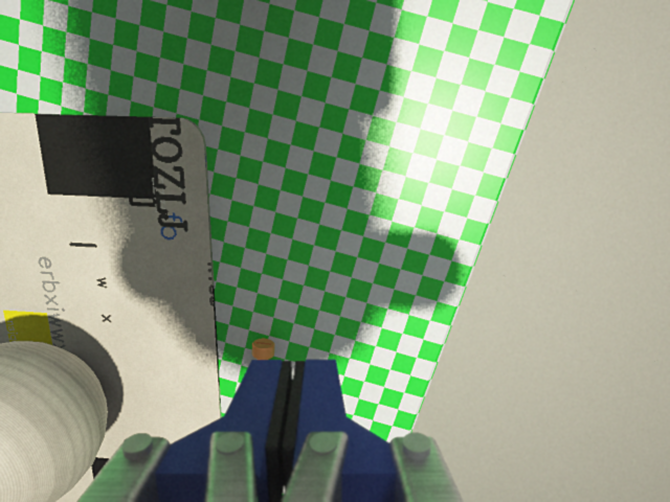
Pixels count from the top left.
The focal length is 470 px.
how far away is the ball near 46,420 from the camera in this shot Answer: 0.165m
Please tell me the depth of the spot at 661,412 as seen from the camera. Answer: 0.919m
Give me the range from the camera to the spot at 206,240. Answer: 0.190m
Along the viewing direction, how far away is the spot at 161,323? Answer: 0.203m
